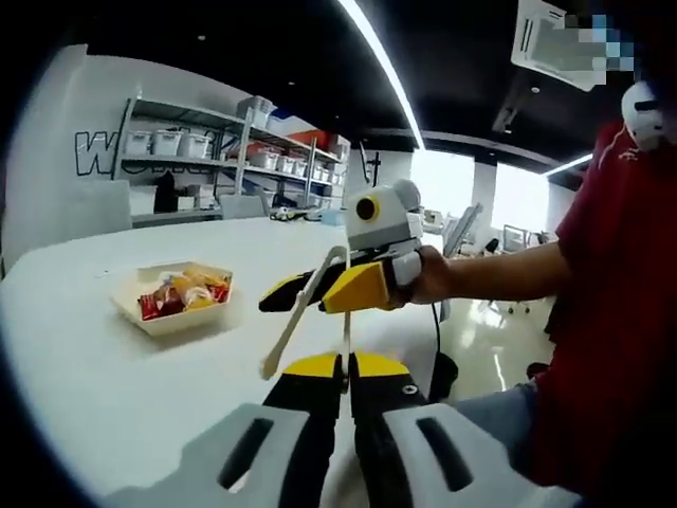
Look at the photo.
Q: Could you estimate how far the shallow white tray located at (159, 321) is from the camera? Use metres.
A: Approximately 0.174 metres.
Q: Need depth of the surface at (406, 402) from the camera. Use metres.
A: Estimated at 0.063 metres.
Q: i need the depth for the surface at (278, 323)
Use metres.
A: Estimated at 0.284 metres.
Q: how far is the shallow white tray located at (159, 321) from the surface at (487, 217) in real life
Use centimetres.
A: I get 601.5 centimetres.
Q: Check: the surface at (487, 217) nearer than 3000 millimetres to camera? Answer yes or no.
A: no
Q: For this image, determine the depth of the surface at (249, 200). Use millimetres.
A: The depth is 1527 millimetres.
